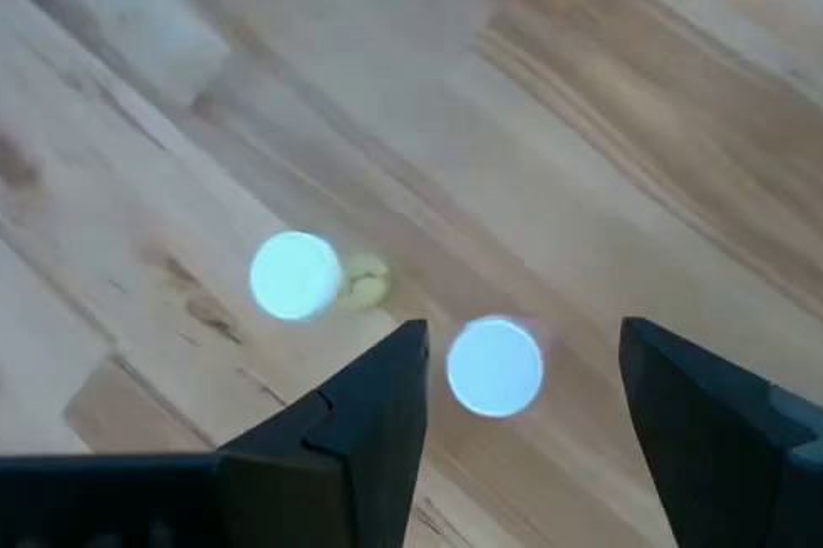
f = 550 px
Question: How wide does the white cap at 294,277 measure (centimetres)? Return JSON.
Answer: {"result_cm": 2.7}

